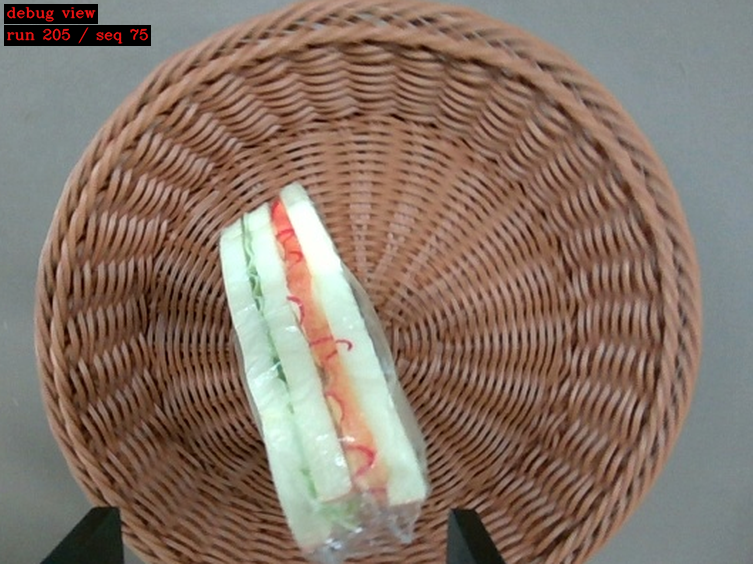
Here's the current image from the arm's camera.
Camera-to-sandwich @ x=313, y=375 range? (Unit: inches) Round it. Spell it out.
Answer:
eight inches
